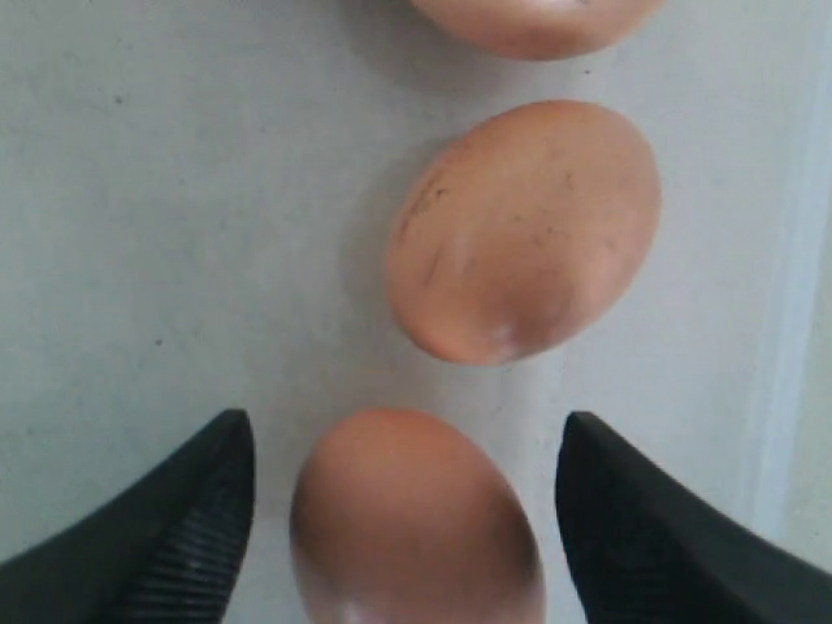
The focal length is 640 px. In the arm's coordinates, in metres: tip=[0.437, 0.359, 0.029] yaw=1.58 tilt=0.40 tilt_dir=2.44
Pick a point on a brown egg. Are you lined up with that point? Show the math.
Brown egg: at (410, 521)
Where the gripper would land: (411, 456)
Error right in the image ≈ -0.006 m
Error up in the image ≈ -0.004 m
Image right, in the arm's axes = (cos(yaw), sin(yaw)) = (cos(1.58), sin(1.58)) = (-0.009, 1.000)
Image up, in the arm's axes = (-sin(yaw), cos(yaw)) = (-1.000, -0.009)
Move = error right × image right + error up × image up = -0.006 × (-0.009, 1.000) + (-0.004) × (-1.000, -0.009) = (0.004, -0.006) m
New position = tip + move = (0.437, 0.359) + (0.004, -0.006) = (0.441, 0.353) m
Distance to move = √(0.004² + (-0.006)²) = 0.007 m
Lined up (within 0.02 m)? 0.007 < 0.02, so yes
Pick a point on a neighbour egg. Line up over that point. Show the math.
Neighbour egg: at (527, 234)
Where the gripper would land: (411, 456)
Error right in the image ≈ 0.013 m
Error up in the image ≈ 0.042 m
Image right, in the arm's axes = (cos(yaw), sin(yaw)) = (cos(1.58), sin(1.58)) = (-0.009, 1.000)
Image up, in the arm's axes = (-sin(yaw), cos(yaw)) = (-1.000, -0.009)
Move = error right × image right + error up × image up = 0.013 × (-0.009, 1.000) + 0.042 × (-1.000, -0.009) = (-0.042, 0.013) m
New position = tip + move = (0.437, 0.359) + (-0.042, 0.013) = (0.395, 0.372) m
Distance to move = √((-0.042)² + 0.013²) = 0.044 m
Lined up before the move (within 0.02 m)? 0.044 ≥ 0.02, so no
